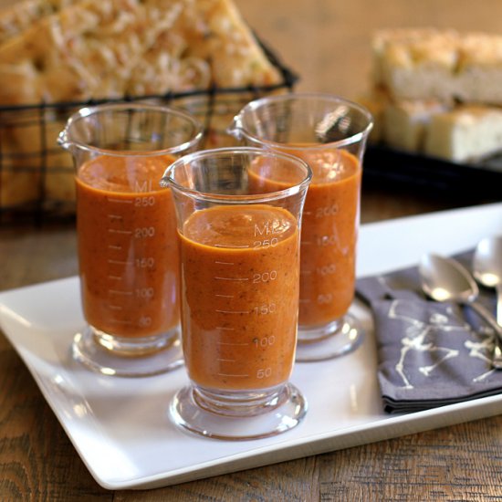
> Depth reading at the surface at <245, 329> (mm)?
701 mm
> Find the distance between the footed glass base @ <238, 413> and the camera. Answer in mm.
736 mm
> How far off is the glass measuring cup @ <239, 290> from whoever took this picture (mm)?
691 mm
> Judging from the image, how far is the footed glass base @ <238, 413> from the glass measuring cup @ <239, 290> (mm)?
81 mm
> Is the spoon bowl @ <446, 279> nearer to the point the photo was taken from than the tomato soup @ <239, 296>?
no
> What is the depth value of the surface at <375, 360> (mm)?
794 mm
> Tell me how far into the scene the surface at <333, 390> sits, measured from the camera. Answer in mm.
765 mm
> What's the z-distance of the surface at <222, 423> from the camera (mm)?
730 mm
